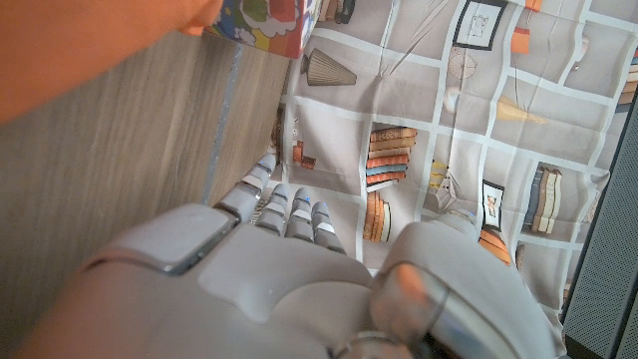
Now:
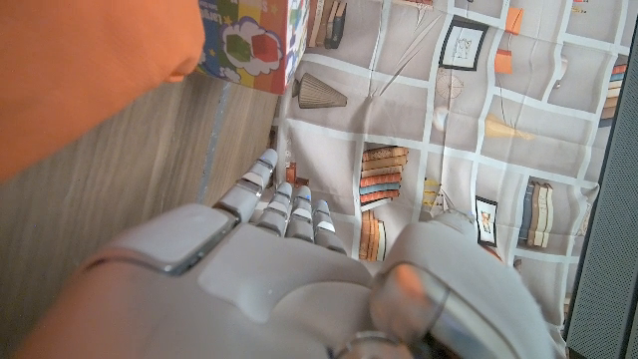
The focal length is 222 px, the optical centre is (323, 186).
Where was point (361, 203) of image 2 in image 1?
[367, 184]
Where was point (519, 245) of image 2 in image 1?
[524, 231]
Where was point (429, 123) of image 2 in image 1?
[439, 104]
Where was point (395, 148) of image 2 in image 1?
[403, 129]
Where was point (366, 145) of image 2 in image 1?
[374, 125]
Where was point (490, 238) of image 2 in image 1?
[495, 223]
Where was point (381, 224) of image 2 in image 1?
[386, 205]
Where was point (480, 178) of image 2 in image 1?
[489, 162]
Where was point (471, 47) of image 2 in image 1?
[487, 24]
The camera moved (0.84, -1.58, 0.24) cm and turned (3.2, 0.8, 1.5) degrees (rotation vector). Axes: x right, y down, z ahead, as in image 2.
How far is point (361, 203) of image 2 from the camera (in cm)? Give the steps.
Same point in image 1: (367, 184)
Lens distortion: small
Corrected for the turn = (367, 184) rotated by (-3.2, -0.8, -1.5) degrees = (364, 195)
Shift in y = 195 - 203 = -8 px, too small to triangulate
Depth by eye ≈ 55.7 cm
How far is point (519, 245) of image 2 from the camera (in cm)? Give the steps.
Same point in image 1: (524, 231)
Lens distortion: small
Corrected for the turn = (524, 231) rotated by (-3.2, -0.8, -1.5) degrees = (522, 238)
Shift in y = 238 - 245 = -7 px, too small to triangulate
Depth by eye ≈ 58.9 cm
